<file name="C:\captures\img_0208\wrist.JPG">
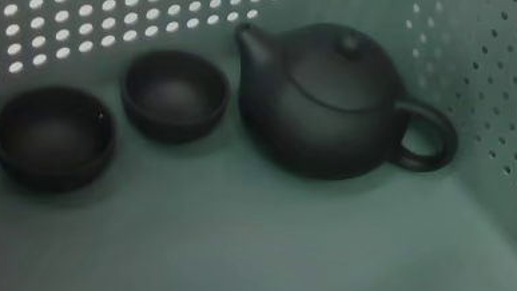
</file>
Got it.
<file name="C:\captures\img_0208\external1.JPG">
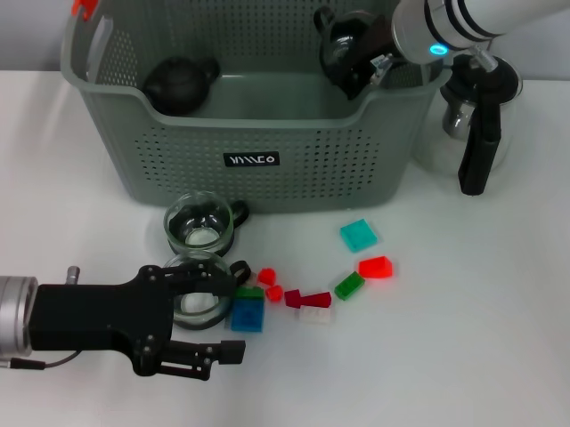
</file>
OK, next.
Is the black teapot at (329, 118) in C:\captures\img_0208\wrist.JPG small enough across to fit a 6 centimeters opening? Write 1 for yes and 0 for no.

0

